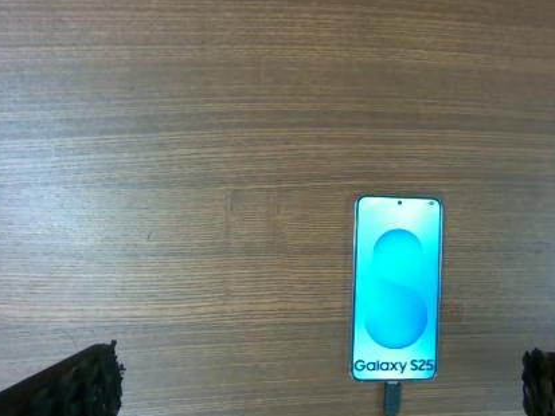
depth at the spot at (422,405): 33.9 centimeters.
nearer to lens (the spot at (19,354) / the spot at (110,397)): The spot at (110,397).
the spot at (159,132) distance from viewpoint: 34.7 centimeters.
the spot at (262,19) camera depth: 35.1 centimeters.
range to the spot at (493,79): 35.0 centimeters.
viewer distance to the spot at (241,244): 34.4 centimeters.
